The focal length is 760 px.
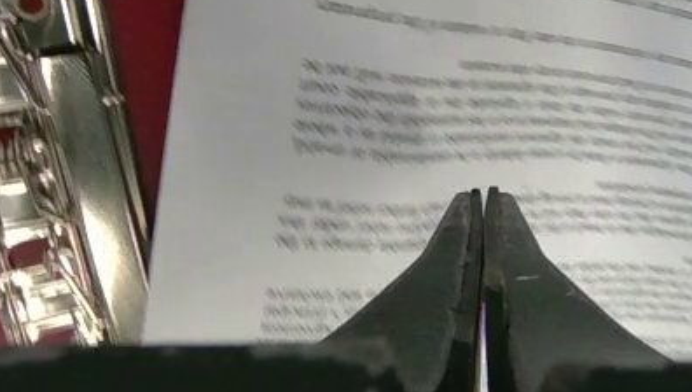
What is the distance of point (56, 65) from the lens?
0.149 metres

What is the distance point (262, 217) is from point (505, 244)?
0.077 m

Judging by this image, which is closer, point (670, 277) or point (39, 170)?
point (39, 170)

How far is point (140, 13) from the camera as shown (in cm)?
15.2

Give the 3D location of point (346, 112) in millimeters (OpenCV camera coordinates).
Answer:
(1, -19, 171)

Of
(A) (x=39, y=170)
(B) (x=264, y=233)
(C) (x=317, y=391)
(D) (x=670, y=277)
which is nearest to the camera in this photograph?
(C) (x=317, y=391)

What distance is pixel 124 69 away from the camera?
0.156 metres

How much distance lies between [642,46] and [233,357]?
0.168 metres

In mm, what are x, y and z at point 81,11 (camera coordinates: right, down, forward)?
(-48, -34, 149)

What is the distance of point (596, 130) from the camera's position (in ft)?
0.616

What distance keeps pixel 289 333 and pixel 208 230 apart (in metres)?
0.035

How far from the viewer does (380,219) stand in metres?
0.185

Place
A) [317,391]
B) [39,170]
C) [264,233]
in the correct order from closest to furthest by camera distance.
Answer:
[317,391]
[39,170]
[264,233]

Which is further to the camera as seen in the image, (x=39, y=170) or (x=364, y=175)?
(x=364, y=175)

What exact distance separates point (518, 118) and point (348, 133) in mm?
42

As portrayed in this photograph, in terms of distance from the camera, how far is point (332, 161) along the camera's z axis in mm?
176

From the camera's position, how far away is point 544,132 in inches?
7.31

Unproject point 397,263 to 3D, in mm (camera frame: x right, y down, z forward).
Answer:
(13, 16, 191)

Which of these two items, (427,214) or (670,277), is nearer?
(427,214)

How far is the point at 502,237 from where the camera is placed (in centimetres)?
11.7

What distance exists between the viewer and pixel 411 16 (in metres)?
0.165
